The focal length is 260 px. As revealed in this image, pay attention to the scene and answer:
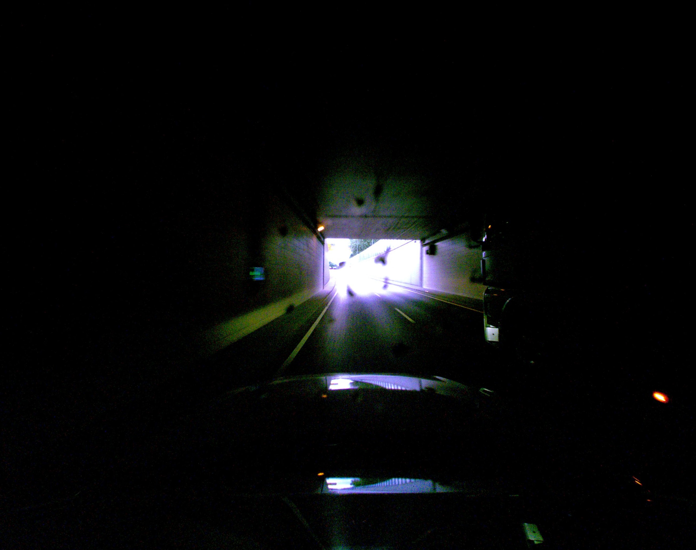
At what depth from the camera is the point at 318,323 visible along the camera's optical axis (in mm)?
8273

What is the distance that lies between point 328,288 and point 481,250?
66.2 ft

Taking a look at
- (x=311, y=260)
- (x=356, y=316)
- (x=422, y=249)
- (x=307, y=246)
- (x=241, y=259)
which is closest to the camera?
(x=241, y=259)

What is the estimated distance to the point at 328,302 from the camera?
1409 centimetres

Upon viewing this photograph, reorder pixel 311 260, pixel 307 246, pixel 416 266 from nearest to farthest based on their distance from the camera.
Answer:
pixel 307 246 < pixel 311 260 < pixel 416 266

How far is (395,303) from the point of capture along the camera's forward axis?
511 inches

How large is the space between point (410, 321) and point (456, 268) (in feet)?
31.0

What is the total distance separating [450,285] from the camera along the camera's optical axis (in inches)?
672

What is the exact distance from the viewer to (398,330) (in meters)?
6.98

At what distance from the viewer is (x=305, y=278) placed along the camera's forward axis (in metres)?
13.4

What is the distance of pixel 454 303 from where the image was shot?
12.9m

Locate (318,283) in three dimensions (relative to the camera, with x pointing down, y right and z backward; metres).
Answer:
(0.70, -2.48, -18.57)

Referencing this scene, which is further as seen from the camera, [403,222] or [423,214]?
[403,222]

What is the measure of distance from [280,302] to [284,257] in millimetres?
1605

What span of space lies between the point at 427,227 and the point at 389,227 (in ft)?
8.58

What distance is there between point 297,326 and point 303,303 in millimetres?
5086

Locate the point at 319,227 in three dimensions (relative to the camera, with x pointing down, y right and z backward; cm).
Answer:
(-309, -230, -1782)

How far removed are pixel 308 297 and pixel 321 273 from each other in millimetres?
6986

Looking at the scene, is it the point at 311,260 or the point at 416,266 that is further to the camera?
the point at 416,266

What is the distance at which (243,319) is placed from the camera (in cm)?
560

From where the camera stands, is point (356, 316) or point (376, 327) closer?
point (376, 327)

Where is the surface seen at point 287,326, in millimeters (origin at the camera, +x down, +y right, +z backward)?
(1425, -1765, -7051)

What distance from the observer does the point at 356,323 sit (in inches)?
322
